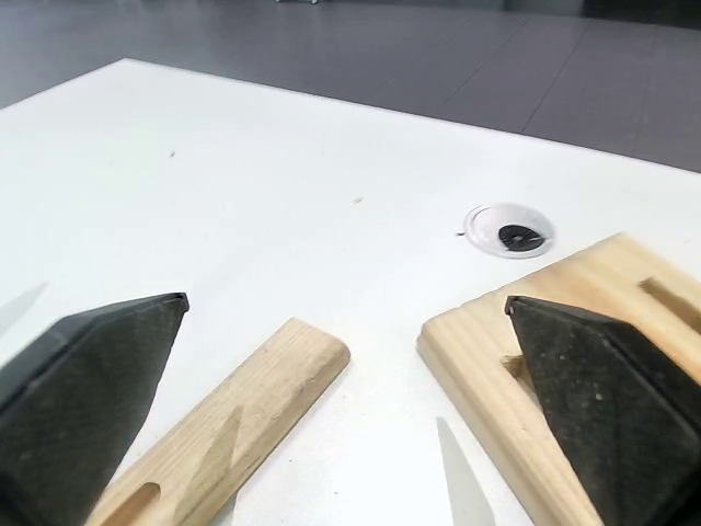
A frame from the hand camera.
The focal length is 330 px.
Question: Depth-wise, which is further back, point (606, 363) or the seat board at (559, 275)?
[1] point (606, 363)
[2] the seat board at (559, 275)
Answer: 2

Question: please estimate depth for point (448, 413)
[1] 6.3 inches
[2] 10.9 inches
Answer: 1

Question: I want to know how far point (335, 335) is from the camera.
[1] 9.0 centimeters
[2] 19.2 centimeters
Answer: 2

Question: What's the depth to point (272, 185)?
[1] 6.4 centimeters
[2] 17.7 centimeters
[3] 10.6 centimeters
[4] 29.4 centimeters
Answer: 4

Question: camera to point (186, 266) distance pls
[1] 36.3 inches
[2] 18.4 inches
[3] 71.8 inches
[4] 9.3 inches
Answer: 4

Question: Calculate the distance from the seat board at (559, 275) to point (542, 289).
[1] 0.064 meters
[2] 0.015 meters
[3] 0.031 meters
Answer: 2

